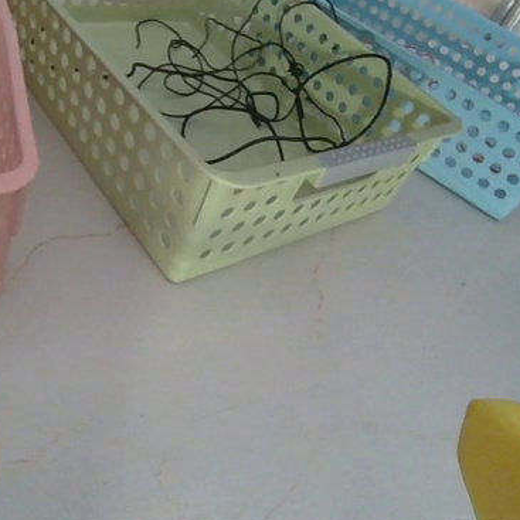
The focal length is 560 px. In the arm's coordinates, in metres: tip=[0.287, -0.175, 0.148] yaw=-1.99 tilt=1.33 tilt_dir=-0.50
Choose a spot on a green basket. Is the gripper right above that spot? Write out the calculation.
Green basket: pixel (189, 194)
Spot straight below the gripper: below the picture
Error right in the picture ≈ 0.005 m
Error up in the picture ≈ 0.150 m
Picture right, in the arm's axes = (cos(yaw), sin(yaw)) = (cos(-1.99), sin(-1.99)) = (-0.407, -0.913)
Picture up, in the arm's axes = (-sin(yaw), cos(yaw)) = (0.913, -0.407)
Move = error right * picture right + error up * picture up = 0.005 * (-0.407, -0.913) + 0.150 * (0.913, -0.407) = (0.135, -0.066) m
Target = tip + move = (0.287, -0.175) + (0.135, -0.066) = (0.422, -0.241) m
Length of the move = sqrt(0.135^2 + (-0.066)^2) = 0.150 m
Lined up (within 0.02 m)? 0.150 >= 0.02, so no
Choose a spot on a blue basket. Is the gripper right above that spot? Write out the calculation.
Blue basket: pixel (472, 95)
Spot straight below the gripper: below the picture
Error right in the picture ≈ 0.207 m
Error up in the picture ≈ 0.321 m
Picture right, in the arm's axes = (cos(yaw), sin(yaw)) = (cos(-1.99), sin(-1.99)) = (-0.407, -0.913)
Picture up, in the arm's axes = (-sin(yaw), cos(yaw)) = (0.913, -0.407)
Move = error right * picture right + error up * picture up = 0.207 * (-0.407, -0.913) + 0.321 * (0.913, -0.407) = (0.209, -0.320) m
Target = tip + move = (0.287, -0.175) + (0.209, -0.320) = (0.496, -0.495) m
Length of the move = sqrt(0.209^2 + (-0.320)^2) = 0.382 m
Lined up (within 0.02 m)? 0.382 >= 0.02, so no
